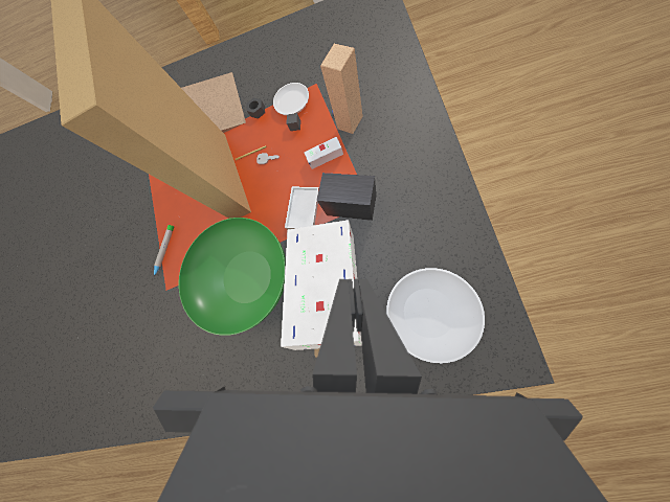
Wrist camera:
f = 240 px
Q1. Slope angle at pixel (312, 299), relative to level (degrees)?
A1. 14

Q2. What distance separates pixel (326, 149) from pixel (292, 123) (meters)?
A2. 0.094

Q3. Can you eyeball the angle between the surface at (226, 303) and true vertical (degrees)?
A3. 62

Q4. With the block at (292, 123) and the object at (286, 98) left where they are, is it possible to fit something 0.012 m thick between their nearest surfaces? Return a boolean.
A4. False

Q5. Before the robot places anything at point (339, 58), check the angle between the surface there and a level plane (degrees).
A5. 1

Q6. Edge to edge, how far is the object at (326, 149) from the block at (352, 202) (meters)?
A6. 0.058

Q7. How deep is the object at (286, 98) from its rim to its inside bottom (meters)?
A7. 0.009

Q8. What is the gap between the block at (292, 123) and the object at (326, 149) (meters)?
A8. 0.068

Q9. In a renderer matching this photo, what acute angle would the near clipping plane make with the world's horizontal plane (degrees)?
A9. 17

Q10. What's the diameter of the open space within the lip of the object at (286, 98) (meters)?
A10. 0.072

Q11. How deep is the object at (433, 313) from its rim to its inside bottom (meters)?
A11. 0.038

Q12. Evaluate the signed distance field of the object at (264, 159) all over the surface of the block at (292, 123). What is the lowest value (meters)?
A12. 0.057

